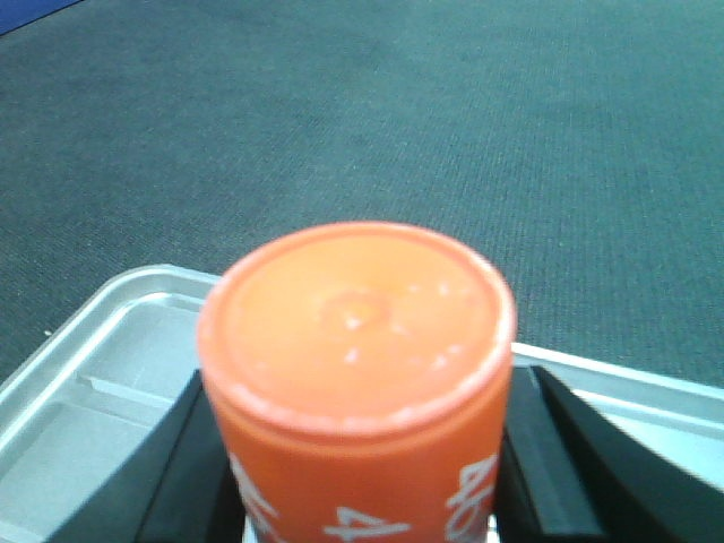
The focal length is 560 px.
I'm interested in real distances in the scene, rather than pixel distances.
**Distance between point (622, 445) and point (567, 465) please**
I'd say 8mm.

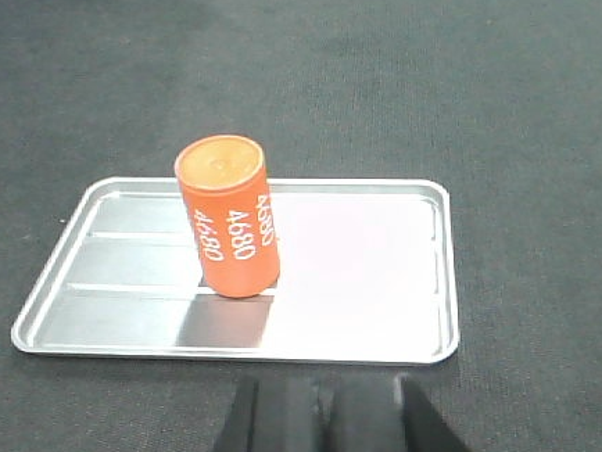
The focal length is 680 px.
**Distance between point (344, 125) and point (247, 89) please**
I'd say 94mm.

